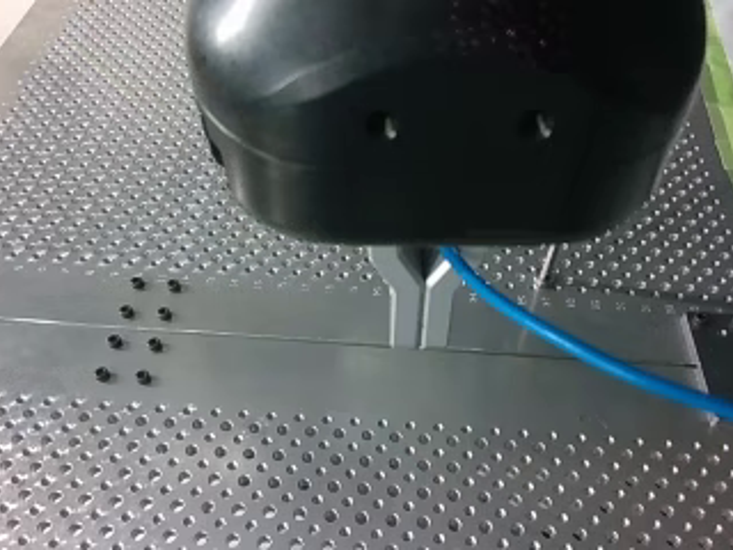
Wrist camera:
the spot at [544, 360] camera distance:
532 mm
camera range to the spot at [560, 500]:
456 mm
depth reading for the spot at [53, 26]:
848 mm
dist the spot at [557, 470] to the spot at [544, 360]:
92 mm
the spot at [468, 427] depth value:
493 mm
